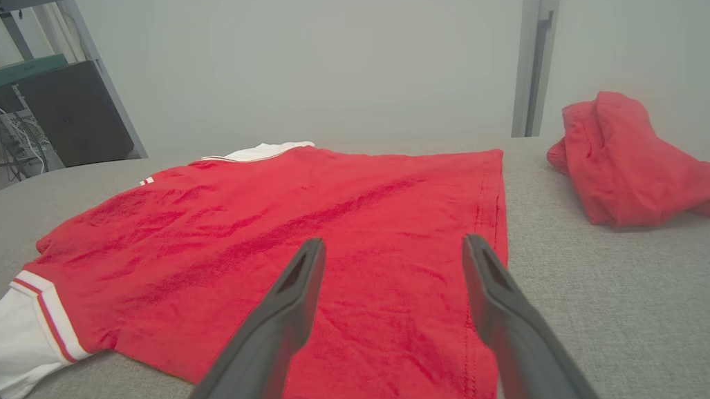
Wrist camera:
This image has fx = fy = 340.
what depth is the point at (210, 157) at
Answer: 49.7 centimetres.
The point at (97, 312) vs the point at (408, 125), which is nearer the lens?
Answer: The point at (97, 312).
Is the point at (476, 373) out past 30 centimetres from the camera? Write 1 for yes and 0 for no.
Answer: 0
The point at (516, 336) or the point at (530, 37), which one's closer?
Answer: The point at (516, 336).
